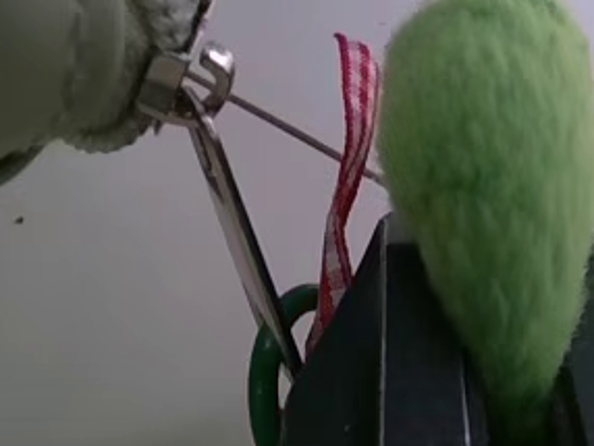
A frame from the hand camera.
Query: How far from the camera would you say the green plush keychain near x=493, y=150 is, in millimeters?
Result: 65 mm
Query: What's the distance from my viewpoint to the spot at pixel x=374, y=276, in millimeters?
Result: 70 mm
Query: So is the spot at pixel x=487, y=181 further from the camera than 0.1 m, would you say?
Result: no
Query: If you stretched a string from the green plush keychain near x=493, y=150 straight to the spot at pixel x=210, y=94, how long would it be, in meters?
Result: 0.035 m
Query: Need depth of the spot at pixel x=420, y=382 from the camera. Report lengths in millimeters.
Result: 61 mm
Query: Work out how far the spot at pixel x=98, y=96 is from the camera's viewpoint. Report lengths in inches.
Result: 3.0 in
